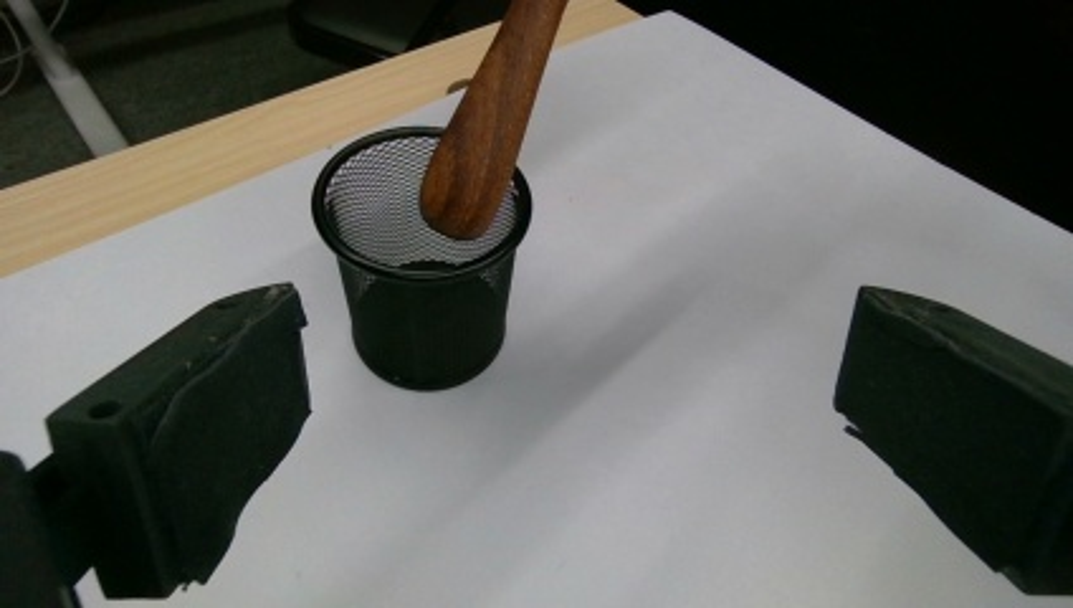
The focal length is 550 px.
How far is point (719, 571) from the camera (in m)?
0.250
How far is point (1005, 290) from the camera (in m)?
0.382
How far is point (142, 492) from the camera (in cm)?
5.7
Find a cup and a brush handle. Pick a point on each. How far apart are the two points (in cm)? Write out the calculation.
Cup: pixel (426, 282), depth ≈ 20.9 cm
Brush handle: pixel (474, 158), depth ≈ 18.6 cm
Difference across the image ≈ 4.6 cm
Depth difference = 20.9 - 18.6 = 2.3 cm
Total distance = √(difference across the image² + depth difference²) = √(4.6² + 2.3²) = 5.1 cm
